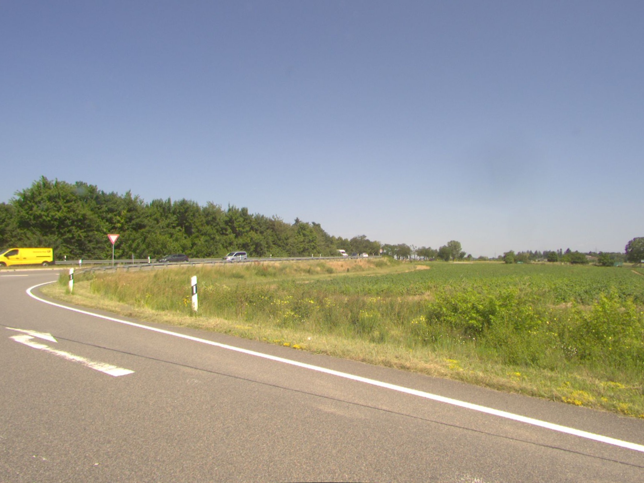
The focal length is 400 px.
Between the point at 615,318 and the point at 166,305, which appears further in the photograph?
the point at 166,305

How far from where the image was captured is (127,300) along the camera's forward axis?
14.7m

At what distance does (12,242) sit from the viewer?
1808 inches

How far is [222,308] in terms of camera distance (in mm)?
13311

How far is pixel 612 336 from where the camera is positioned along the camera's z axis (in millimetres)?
7039

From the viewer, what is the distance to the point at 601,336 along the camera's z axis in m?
7.15

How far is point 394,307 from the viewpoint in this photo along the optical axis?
10.6m

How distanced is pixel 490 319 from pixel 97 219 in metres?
54.7

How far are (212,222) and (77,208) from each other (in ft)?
78.2

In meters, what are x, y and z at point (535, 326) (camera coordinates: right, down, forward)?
(4.08, 1.57, 7.50)

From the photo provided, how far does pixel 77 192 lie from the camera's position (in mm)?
50720

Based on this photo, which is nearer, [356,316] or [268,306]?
[356,316]

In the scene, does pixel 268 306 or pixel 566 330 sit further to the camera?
pixel 268 306

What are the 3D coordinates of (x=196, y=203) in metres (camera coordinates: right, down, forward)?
(-21.49, -6.16, 68.01)

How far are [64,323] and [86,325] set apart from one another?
577mm

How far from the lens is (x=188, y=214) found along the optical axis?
218 feet

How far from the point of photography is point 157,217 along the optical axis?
199 ft

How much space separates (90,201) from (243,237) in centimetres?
2639

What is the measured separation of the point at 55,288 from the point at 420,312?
652 inches

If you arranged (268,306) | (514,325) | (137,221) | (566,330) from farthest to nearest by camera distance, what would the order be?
(137,221) > (268,306) > (514,325) > (566,330)

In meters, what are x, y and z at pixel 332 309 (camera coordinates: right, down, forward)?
(0.27, 1.70, 10.26)

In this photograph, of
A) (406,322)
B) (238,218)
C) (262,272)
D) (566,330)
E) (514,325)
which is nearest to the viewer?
(566,330)

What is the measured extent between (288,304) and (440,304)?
4861mm
